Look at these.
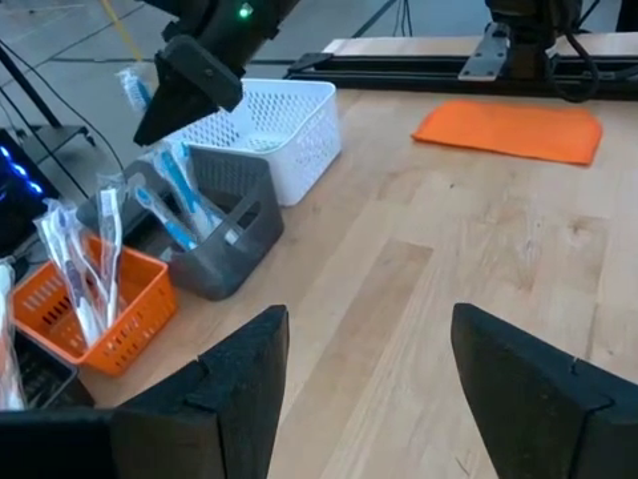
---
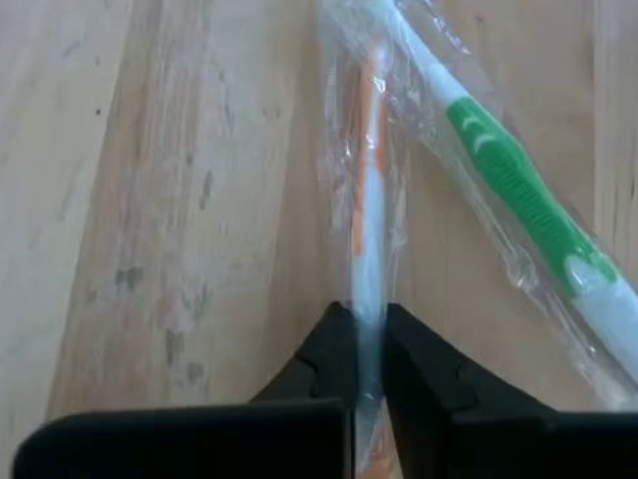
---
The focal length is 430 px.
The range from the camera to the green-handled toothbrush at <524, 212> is 3.9 inches.
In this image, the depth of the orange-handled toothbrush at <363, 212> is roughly 3.8 inches.
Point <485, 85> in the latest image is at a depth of 4.0 inches.
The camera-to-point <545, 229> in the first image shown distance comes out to 15.5 inches.
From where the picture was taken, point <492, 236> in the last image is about 4.0 inches away.
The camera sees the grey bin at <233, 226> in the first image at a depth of 15.9 inches.
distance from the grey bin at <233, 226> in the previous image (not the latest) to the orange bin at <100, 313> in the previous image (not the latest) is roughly 5.9 inches
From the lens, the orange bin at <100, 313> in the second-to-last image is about 16.0 inches away.
